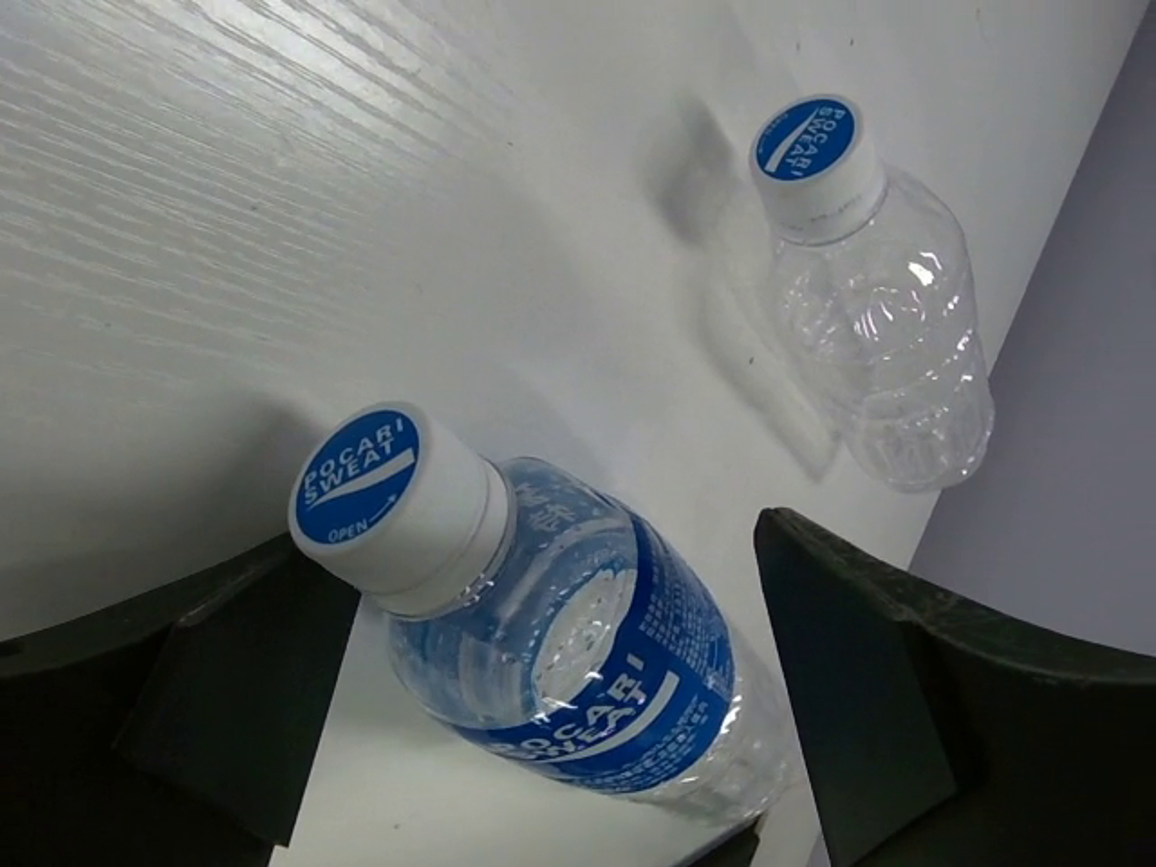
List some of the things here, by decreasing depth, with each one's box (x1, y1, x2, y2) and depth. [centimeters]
clear plastic bottle: [751, 96, 993, 491]; 20.7 cm
clear plastic bottle: [289, 405, 797, 822]; 12.5 cm

